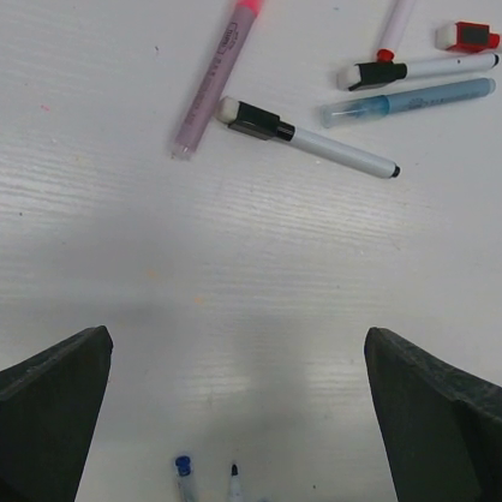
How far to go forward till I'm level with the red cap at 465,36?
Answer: around 20.4 cm
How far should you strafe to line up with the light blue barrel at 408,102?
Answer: right: 9.4 cm
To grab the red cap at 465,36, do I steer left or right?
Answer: right
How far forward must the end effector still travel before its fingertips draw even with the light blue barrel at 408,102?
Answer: around 16.8 cm
